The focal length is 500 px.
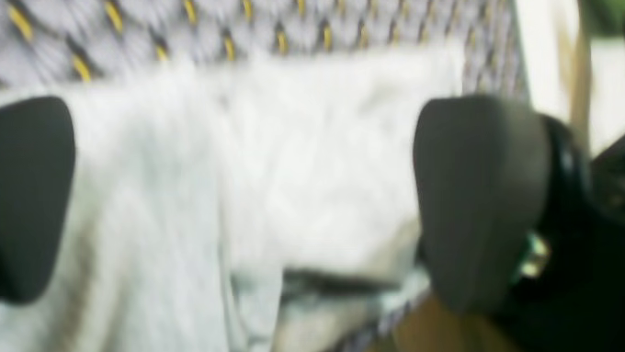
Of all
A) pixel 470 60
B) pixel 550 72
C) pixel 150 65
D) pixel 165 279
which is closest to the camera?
pixel 165 279

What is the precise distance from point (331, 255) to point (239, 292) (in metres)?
0.063

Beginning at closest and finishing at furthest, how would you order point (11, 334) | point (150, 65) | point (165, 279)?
point (11, 334) < point (165, 279) < point (150, 65)

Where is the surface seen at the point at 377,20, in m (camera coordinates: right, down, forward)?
(0.041, -0.103, 0.334)

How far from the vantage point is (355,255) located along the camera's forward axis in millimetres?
237

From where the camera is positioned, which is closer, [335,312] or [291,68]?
[291,68]

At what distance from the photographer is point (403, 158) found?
0.267 m

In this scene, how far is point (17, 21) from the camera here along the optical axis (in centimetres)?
16.9

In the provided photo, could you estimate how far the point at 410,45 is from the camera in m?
0.361

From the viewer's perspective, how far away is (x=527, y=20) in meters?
0.531

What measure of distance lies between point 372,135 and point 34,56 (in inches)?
6.11

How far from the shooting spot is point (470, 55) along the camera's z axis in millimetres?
429

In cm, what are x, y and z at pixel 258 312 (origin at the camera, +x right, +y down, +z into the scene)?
(-2.0, 4.8, 17.7)

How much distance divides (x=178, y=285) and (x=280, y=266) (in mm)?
44

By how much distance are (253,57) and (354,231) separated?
0.099 metres

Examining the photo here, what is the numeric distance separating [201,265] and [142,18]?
114 millimetres

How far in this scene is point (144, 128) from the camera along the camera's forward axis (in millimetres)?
140

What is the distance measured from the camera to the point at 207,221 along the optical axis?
15.7 cm

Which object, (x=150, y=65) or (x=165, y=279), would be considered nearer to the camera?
(x=165, y=279)

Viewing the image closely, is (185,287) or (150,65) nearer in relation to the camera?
(185,287)

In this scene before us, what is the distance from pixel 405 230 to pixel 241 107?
11.5 centimetres

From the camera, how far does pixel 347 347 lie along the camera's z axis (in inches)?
10.66

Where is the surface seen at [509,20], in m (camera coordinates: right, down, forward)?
(0.184, -0.148, 0.496)
